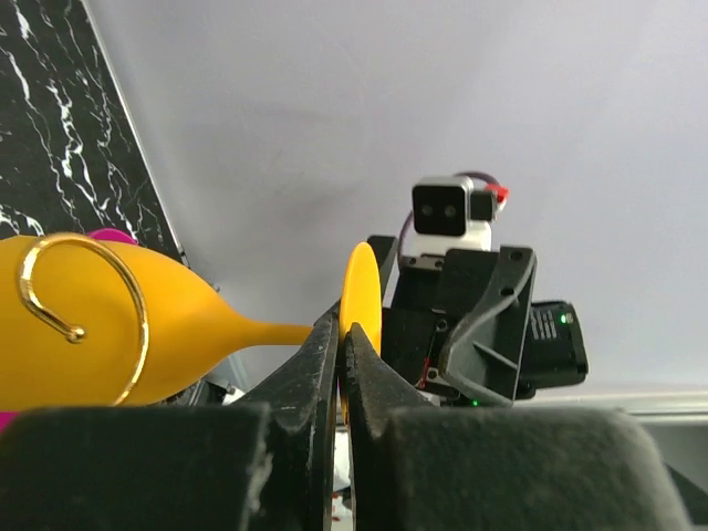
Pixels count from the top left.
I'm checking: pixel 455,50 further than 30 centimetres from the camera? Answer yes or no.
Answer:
Yes
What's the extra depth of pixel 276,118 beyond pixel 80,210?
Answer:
9.4 centimetres
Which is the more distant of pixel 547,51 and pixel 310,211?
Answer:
Pixel 310,211
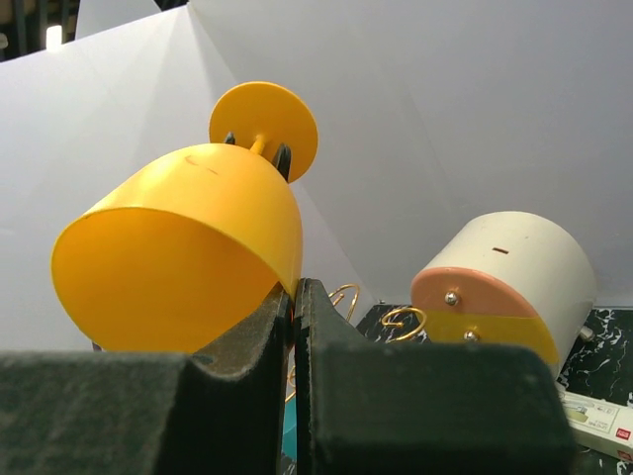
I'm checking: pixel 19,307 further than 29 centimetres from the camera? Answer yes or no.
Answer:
Yes
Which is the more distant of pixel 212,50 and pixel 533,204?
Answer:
Pixel 212,50
